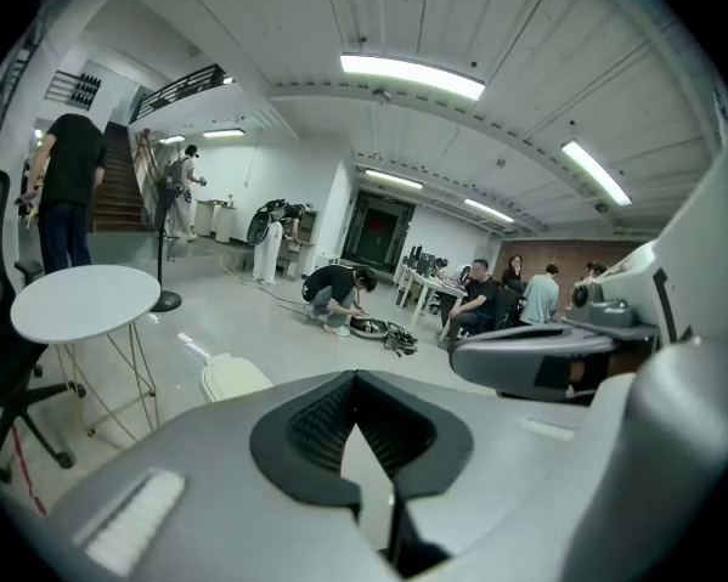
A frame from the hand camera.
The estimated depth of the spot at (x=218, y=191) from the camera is 121 inches.
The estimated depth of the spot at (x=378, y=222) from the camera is 205 inches.
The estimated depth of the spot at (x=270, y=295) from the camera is 87 inches.
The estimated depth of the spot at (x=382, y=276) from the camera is 213 inches.
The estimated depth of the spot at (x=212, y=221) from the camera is 121 inches.
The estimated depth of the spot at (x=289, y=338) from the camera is 60 inches.
